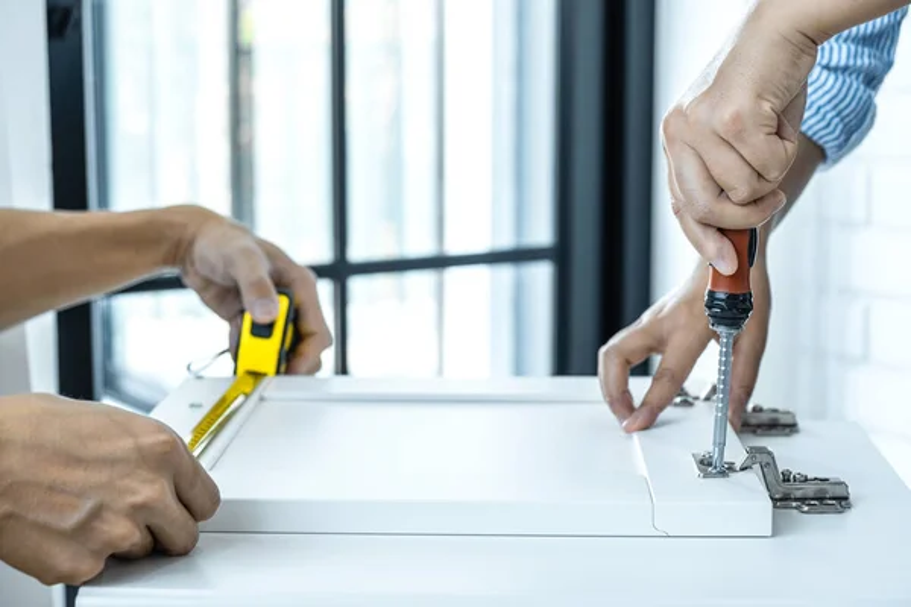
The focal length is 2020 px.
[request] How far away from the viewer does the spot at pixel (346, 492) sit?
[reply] 138 cm
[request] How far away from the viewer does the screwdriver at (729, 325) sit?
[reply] 141 cm
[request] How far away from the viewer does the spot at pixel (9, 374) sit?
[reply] 195 cm
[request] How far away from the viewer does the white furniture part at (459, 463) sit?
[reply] 145 cm
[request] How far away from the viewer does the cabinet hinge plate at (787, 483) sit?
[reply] 143 cm
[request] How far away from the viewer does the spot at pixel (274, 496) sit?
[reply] 137 cm
